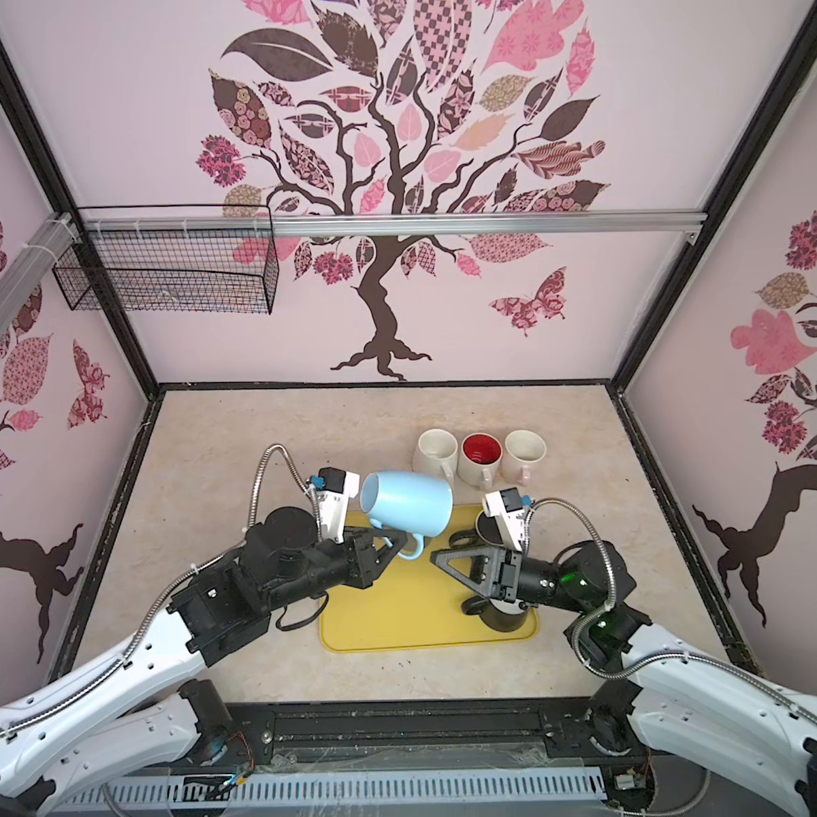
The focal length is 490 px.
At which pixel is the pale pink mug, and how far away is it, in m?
(525, 450), 1.015 m
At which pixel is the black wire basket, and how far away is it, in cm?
(132, 254), 96.1 cm
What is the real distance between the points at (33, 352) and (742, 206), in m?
1.277
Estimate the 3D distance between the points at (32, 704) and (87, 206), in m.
0.841
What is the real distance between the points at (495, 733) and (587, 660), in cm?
24.8
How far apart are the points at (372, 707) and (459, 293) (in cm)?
83.6
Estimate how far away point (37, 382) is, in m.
0.849
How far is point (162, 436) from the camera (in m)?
1.145
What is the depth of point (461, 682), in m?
0.807
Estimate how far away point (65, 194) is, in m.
0.878
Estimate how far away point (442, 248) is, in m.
1.026
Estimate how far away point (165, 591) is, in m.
0.513
